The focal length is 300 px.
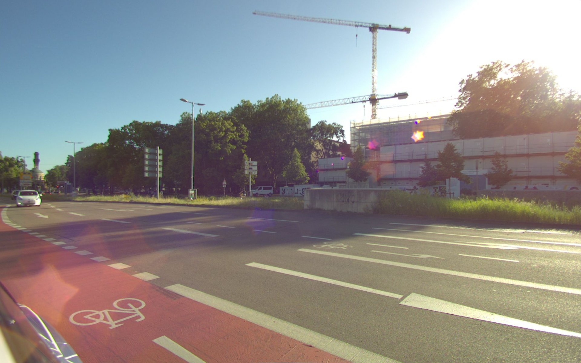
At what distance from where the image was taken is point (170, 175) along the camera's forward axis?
178 feet

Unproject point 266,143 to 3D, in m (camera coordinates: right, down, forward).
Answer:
(-4.75, -8.71, 72.65)

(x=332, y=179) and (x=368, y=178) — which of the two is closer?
(x=368, y=178)

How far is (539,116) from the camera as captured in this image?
162ft

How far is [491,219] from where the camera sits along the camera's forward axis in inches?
410

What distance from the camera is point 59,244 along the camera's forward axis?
7.59m

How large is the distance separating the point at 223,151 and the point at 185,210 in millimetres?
51933

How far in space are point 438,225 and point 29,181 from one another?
8184cm

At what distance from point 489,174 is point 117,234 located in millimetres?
42857

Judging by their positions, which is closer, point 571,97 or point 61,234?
point 61,234

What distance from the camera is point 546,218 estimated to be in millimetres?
9676

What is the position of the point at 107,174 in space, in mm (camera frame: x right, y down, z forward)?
(-43466, -1529, 73534)

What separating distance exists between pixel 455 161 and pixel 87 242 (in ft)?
89.0

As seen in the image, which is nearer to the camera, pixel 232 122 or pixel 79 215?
pixel 79 215

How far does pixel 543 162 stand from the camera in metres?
38.2

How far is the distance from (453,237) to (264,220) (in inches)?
266

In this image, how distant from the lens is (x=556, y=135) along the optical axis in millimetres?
37522

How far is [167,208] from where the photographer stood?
20087mm

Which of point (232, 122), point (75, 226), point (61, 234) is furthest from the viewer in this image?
point (232, 122)

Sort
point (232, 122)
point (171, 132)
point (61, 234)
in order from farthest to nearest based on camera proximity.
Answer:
point (171, 132) → point (232, 122) → point (61, 234)

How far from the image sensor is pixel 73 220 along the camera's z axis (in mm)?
13509

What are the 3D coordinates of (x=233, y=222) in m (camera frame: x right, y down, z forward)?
(-2.03, 1.58, 11.62)

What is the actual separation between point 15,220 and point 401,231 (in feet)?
53.0
